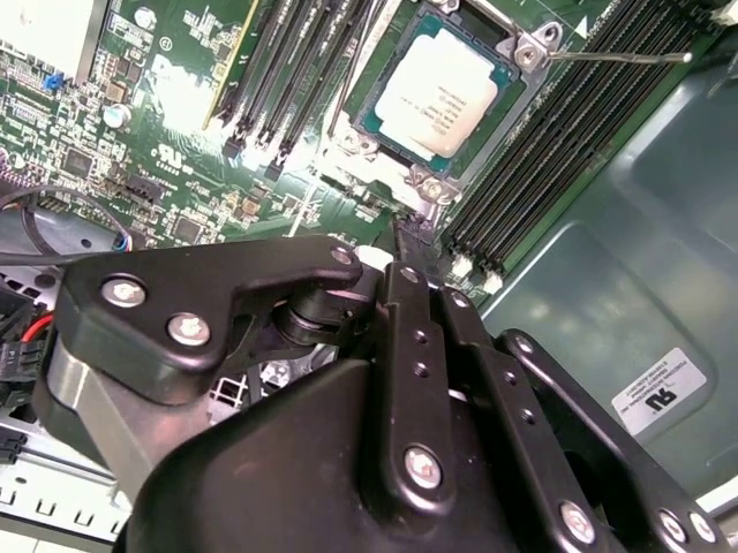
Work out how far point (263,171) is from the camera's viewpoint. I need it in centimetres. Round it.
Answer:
22 cm
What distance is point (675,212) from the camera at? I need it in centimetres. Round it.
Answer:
18 cm
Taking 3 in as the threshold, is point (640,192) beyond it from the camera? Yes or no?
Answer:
Yes
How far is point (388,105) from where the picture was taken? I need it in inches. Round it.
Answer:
8 in
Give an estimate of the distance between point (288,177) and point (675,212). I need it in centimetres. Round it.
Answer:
17 cm
